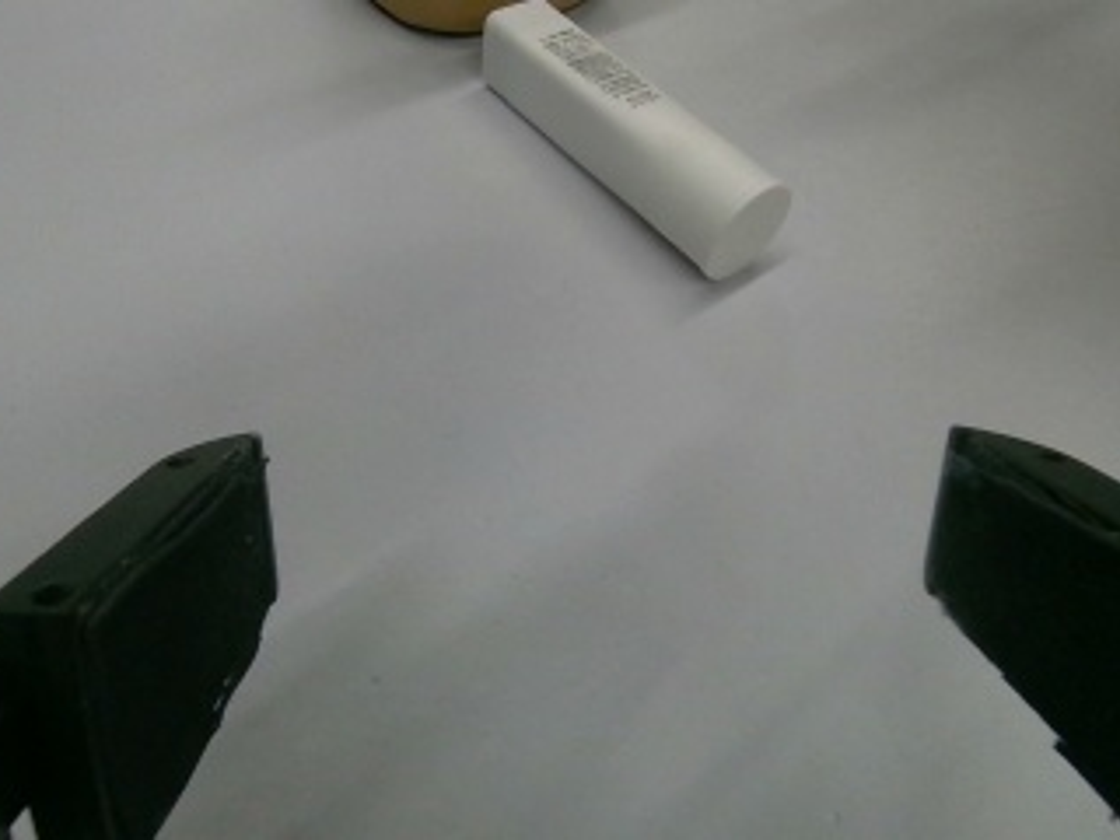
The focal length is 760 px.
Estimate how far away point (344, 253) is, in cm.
16.4
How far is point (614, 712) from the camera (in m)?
0.116
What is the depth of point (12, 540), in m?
0.121
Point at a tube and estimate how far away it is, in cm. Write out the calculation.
Location: (638, 131)
Edge pixels: (592, 174), (663, 91)
Size in the image = √((663 − 592)² + (174 − 91)²) = 109 px
Real size ≈ 2.4 cm
Distance = focal length × real size ÷ size in the image = 760 × 2.4 ÷ 109 = 16.7 cm
